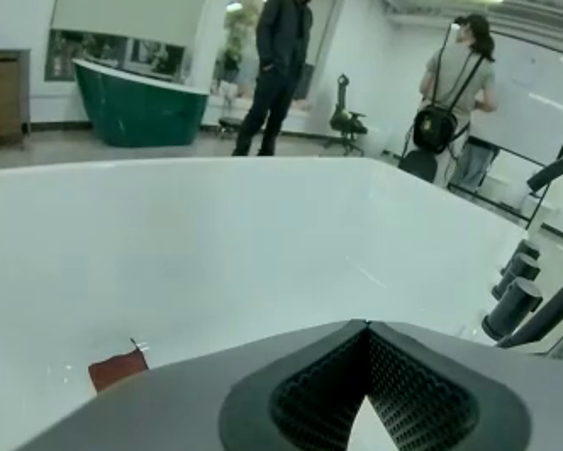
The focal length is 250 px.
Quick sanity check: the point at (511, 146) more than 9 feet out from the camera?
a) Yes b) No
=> b)
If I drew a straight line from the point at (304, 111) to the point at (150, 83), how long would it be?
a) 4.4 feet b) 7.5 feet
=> b)
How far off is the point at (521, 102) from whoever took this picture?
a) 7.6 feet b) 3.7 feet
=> b)
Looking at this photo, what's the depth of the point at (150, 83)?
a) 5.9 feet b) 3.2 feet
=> a)
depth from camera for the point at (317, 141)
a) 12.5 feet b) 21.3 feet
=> a)
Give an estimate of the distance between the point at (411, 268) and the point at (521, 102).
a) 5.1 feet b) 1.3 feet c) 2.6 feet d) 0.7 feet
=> a)
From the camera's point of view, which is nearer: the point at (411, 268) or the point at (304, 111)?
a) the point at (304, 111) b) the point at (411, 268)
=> b)
